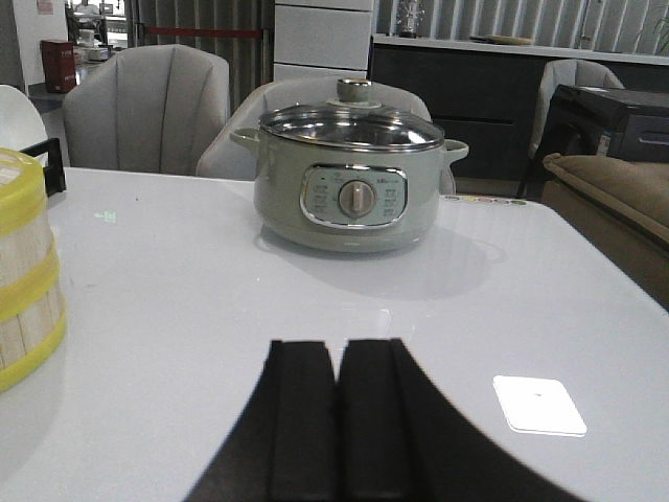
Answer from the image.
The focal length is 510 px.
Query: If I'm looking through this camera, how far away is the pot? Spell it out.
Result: Fifty-six centimetres.
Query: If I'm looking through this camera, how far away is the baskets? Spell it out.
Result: Thirty-eight centimetres.
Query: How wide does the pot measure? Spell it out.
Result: Twenty-four centimetres.
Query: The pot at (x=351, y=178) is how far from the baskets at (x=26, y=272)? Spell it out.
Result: Thirty-two centimetres.
